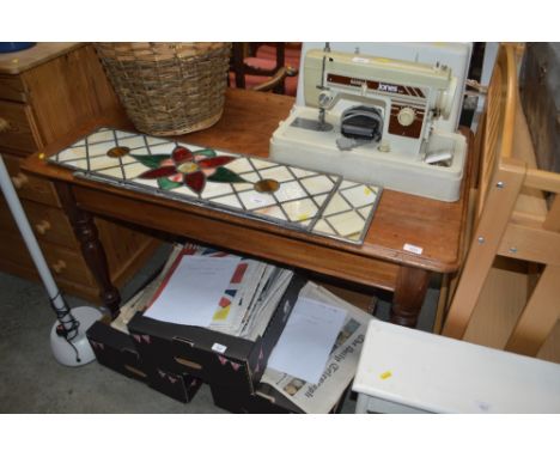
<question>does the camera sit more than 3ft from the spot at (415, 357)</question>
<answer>Yes</answer>
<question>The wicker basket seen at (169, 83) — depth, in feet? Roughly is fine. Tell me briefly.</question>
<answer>That's 6ft.</answer>
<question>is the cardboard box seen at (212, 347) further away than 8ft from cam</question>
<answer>No</answer>
